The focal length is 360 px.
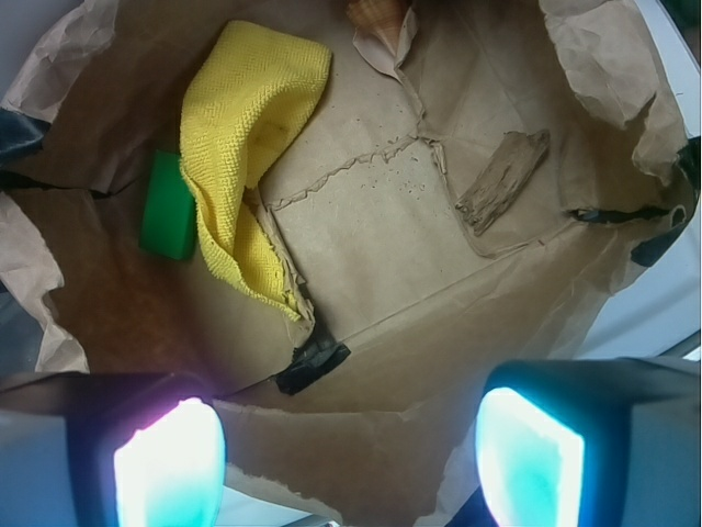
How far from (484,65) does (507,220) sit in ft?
0.297

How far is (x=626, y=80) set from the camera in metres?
0.104

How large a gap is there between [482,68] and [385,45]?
5.9 centimetres

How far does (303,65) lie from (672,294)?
25.9 centimetres

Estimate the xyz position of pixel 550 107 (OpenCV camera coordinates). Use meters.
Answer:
(0.123, -0.092, 0.196)

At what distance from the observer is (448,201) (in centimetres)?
21.3

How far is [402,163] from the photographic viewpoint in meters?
0.215

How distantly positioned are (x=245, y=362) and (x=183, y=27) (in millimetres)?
194

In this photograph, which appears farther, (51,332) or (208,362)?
(208,362)

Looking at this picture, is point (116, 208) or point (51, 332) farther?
point (116, 208)

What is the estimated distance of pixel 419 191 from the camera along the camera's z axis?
21.5 cm

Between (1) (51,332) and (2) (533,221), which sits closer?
(1) (51,332)

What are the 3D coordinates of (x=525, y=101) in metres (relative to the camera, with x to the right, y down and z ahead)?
(0.110, -0.096, 0.200)

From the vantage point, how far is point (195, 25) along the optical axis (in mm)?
183

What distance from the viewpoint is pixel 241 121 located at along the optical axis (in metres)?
0.183

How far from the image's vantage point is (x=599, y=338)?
8.17 inches

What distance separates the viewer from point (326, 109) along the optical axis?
0.218 metres

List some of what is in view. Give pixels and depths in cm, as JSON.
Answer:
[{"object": "green block", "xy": [168, 206], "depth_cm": 21.3}, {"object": "wood chip", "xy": [502, 181], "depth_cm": 20.4}, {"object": "yellow cloth", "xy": [246, 133], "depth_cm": 18.4}]
